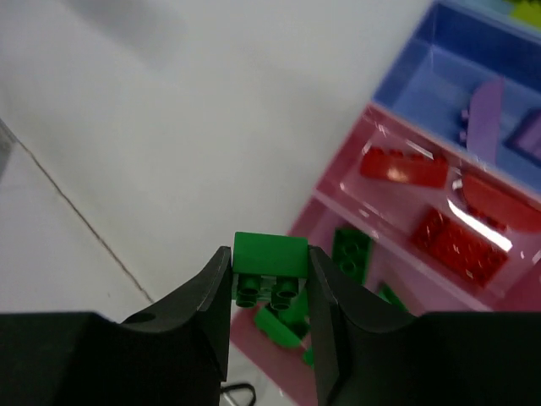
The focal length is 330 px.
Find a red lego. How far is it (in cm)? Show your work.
Position in the image: (412, 169)
Edges: (362, 160), (446, 173)
Size in pixels = √((446 - 362)² + (173 - 160)²) = 85 px
True size ≈ 6.2 cm
Distance from the camera = focal length × true size / size in pixels = 330 × 6.2 / 85 = 24.1 cm
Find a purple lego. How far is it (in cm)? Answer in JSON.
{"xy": [482, 135], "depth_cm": 23.3}
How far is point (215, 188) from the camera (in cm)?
36.7
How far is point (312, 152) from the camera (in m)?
0.321
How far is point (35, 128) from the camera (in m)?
0.493
